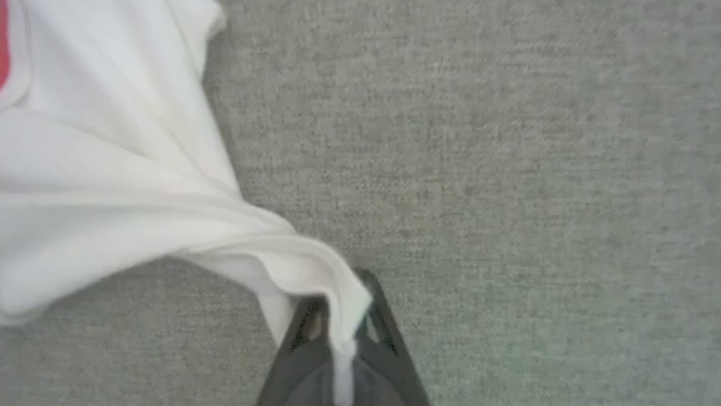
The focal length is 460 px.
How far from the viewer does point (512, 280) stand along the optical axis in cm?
11.3

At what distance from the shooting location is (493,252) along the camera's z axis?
4.41 inches

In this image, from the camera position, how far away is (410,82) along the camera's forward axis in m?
0.107

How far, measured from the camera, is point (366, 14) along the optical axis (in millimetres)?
105

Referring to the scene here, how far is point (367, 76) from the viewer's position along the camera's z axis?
0.107m

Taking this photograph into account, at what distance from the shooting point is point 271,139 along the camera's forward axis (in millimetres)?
110

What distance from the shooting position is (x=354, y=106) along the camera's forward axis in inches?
4.26

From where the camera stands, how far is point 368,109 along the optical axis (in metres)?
0.108
